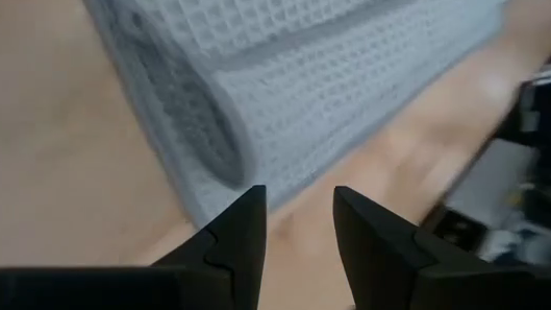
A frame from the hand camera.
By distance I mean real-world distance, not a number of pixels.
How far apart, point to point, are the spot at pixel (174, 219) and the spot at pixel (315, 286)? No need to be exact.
13 cm.

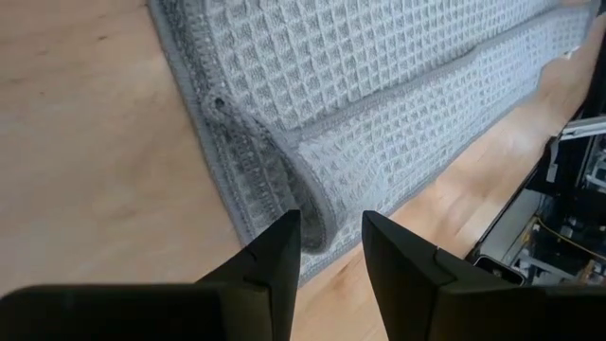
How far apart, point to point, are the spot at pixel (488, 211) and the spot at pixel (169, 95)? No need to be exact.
35 cm.

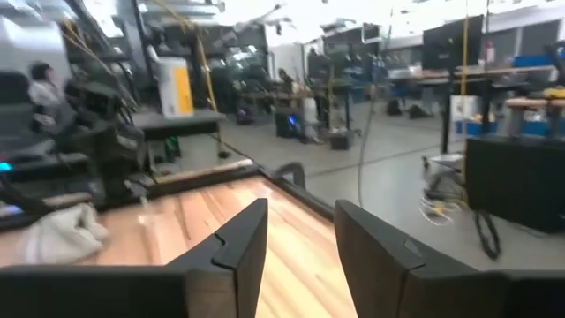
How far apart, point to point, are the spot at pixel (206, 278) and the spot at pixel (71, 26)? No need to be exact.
532 cm.

